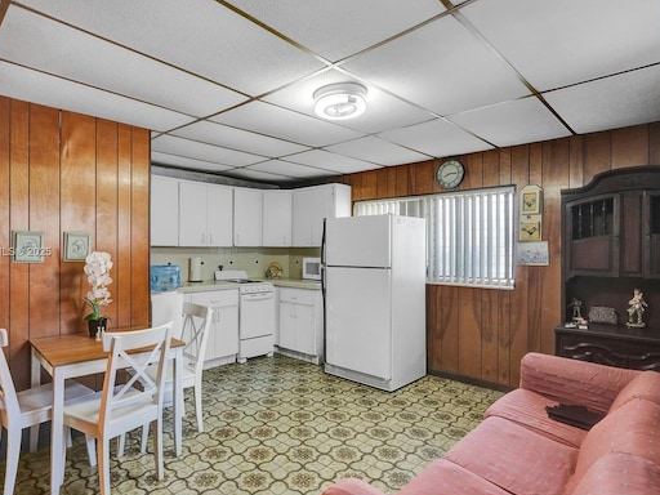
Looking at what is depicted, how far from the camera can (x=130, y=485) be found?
7.35 ft

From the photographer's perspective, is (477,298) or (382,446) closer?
(382,446)

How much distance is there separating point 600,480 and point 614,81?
7.58 feet

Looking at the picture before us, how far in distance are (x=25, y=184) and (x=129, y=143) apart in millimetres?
841

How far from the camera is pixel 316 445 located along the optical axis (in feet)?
9.26

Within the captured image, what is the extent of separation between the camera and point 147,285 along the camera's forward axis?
326cm

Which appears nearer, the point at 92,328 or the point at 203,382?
the point at 92,328

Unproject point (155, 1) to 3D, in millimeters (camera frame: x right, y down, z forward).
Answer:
(-721, -1008, 1576)

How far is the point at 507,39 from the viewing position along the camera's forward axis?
6.51 ft

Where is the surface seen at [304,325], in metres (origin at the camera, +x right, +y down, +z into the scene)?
(-0.32, 0.97, 4.83)

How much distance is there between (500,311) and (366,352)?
1399mm

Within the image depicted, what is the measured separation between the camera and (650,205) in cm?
327

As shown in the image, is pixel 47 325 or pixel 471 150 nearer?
pixel 47 325

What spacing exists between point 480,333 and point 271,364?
239 cm

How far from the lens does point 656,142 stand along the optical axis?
3291 millimetres

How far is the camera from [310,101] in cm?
269

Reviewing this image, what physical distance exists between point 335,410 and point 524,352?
1909 mm

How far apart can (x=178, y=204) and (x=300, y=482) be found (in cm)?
336

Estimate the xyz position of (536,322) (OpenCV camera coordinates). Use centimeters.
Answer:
(193, 71, 385)

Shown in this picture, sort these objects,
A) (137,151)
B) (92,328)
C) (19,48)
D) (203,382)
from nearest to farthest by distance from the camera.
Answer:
(19,48) < (92,328) < (137,151) < (203,382)

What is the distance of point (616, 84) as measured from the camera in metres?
2.55

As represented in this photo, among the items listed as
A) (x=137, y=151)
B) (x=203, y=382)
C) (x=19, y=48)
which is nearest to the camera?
(x=19, y=48)

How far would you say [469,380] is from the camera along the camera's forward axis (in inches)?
167
